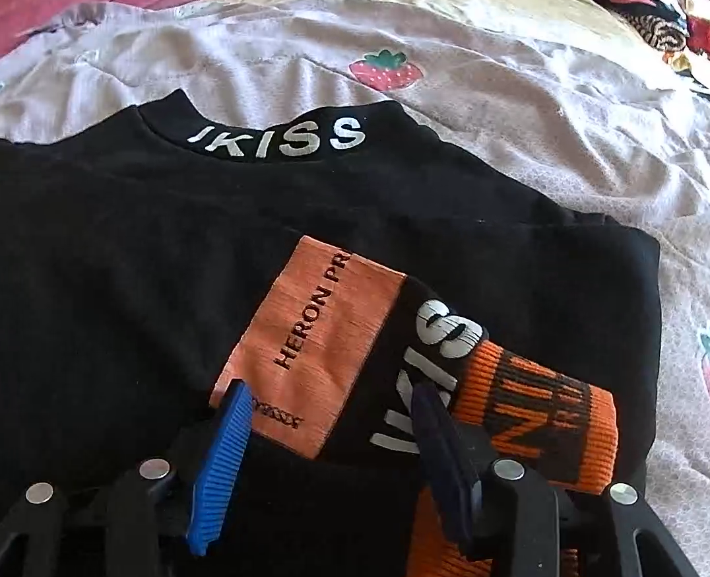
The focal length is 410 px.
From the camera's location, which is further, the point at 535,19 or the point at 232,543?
the point at 535,19

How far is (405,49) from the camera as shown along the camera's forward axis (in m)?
0.288

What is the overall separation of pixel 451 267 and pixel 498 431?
2.60 inches

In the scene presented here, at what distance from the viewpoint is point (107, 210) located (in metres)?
0.150

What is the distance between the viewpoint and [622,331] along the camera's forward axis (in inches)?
4.85

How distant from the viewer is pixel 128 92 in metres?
0.250

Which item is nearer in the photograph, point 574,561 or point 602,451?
point 574,561

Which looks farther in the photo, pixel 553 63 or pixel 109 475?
pixel 553 63

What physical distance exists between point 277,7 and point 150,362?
434mm

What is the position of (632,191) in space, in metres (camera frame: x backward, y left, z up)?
(-0.196, -0.167, 0.058)

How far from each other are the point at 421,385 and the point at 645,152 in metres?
0.244

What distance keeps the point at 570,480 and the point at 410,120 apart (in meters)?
0.177

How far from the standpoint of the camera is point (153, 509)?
2.32 inches

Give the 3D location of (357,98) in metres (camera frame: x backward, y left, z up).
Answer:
(-0.241, -0.003, 0.122)

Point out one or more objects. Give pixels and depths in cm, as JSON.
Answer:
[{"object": "orange cuff", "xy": [542, 426], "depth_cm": 9.6}]

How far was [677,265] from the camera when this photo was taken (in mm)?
164

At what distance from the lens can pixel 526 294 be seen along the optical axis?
0.460 feet

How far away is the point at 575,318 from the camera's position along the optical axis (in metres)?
0.130
